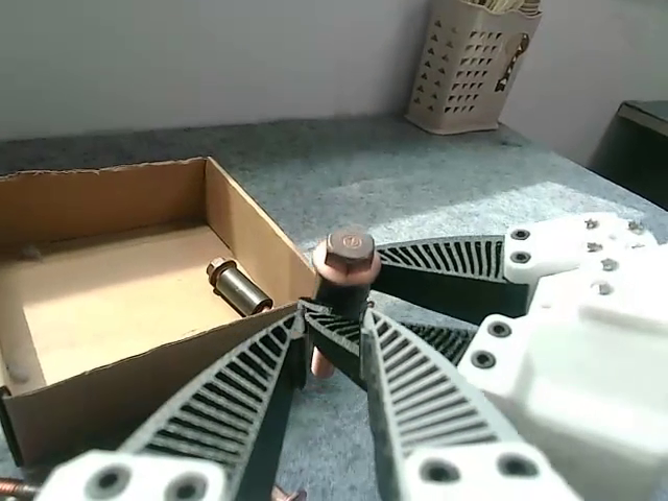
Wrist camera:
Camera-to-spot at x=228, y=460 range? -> 8.2 centimeters.
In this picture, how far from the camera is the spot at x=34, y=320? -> 26.0 centimeters.
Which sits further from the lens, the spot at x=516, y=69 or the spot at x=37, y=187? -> The spot at x=516, y=69.
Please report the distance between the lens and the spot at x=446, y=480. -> 7.5 centimeters.
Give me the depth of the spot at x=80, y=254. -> 30.9 centimeters.
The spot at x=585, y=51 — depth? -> 78.4 centimeters.
